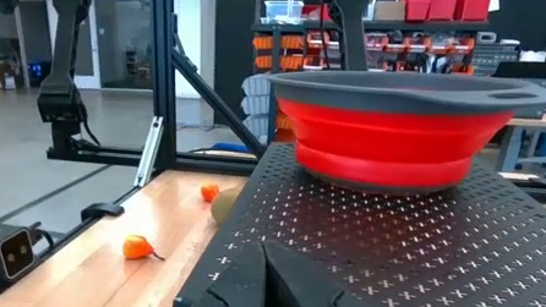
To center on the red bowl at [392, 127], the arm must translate right.
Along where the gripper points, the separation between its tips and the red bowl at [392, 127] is 17.5 cm.
